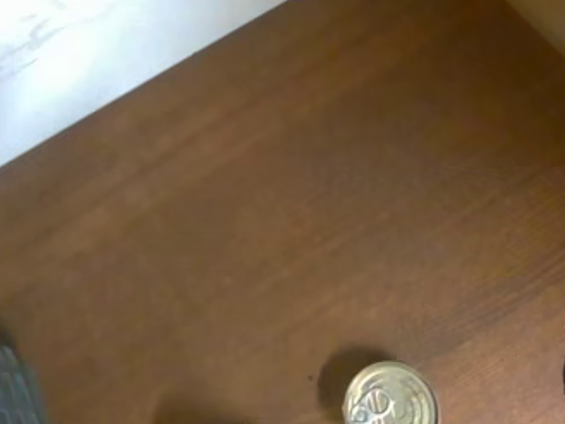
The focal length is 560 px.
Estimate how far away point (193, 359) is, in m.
0.517
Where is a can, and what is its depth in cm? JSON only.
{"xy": [392, 405], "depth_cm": 44.3}
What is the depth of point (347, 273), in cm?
52.5
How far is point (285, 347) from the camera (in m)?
0.507
